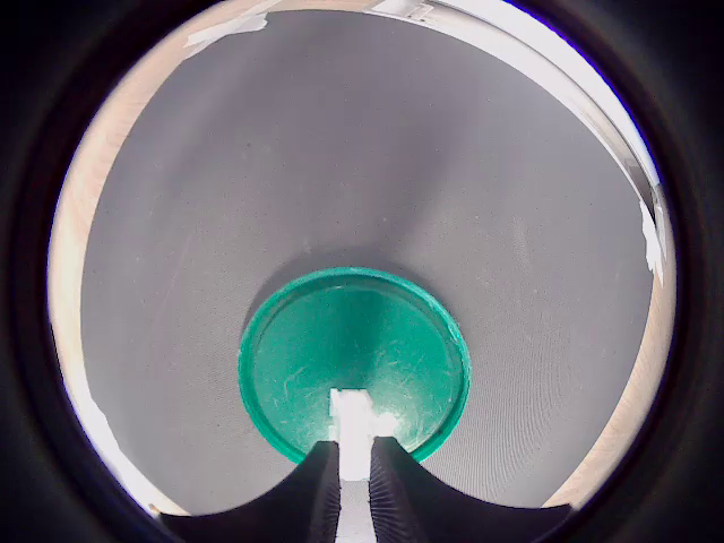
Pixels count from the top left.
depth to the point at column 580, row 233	11.2 centimetres
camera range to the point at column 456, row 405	11.1 centimetres
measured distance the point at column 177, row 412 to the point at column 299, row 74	17.4 centimetres
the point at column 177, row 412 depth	11.4 centimetres
